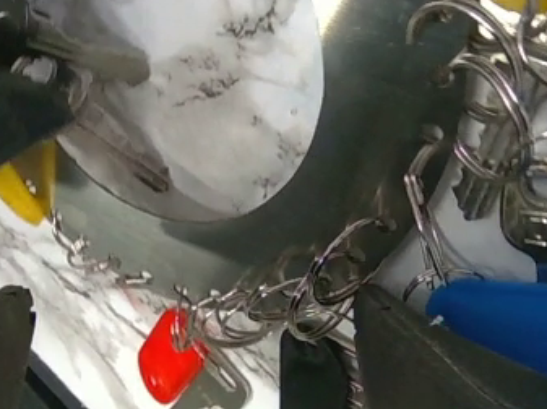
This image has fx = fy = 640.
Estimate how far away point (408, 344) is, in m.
0.10
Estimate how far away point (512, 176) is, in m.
0.11
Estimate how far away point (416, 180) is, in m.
0.13
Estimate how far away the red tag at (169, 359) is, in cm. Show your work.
True span: about 2.4 cm
Edges: (155, 324), (182, 390)
Apparent span = sqrt((182 - 155)^2 + (390 - 324)^2) = 71 px
Depth = focal length * true span / apparent span = 640 * 2.4 / 71 = 21.6 cm
